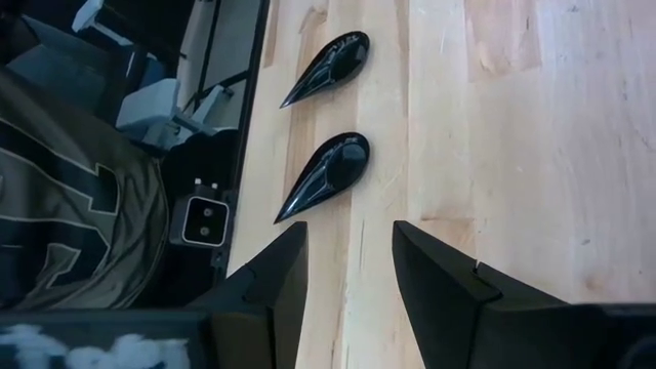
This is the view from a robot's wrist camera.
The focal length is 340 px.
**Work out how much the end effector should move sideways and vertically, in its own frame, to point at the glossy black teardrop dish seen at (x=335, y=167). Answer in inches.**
left by 0.1 inches; down by 1.0 inches

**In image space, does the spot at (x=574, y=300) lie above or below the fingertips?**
below

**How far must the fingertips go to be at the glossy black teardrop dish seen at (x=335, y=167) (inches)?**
6.1 inches

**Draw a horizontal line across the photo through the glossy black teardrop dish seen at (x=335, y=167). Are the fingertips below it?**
yes

